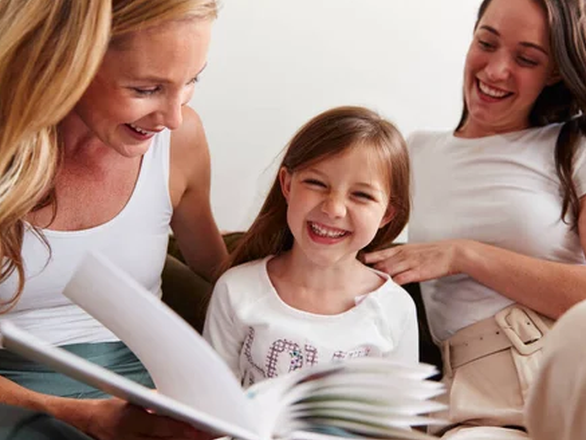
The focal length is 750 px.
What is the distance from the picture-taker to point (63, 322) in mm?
1087

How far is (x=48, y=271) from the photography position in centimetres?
102

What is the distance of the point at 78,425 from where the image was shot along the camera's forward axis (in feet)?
2.79

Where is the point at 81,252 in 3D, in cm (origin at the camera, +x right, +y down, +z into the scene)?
(-29, 4, 103)

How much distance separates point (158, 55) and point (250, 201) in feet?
2.84

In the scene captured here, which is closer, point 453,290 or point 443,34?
point 453,290

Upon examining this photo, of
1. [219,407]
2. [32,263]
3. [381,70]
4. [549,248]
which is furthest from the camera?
[381,70]

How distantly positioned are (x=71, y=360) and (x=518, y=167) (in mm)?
906

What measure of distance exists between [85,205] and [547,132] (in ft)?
2.59

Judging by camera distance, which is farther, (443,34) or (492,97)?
(443,34)

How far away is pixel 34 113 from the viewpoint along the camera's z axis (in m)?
0.85

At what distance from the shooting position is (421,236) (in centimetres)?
132

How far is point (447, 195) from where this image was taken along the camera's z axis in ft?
4.28

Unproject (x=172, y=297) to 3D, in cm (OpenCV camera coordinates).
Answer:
(-22, 14, 141)

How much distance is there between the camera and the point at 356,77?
5.84 ft

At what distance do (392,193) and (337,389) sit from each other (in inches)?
21.6

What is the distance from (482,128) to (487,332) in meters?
0.39

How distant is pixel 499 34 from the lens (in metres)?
1.28

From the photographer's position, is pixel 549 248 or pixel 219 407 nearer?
pixel 219 407

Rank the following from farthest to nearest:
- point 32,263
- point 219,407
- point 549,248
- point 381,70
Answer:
point 381,70 > point 549,248 > point 32,263 > point 219,407

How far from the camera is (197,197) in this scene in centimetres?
126

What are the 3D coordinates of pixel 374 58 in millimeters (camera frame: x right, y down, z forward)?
(196, -387, 1788)

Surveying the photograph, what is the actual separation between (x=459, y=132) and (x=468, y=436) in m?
0.61
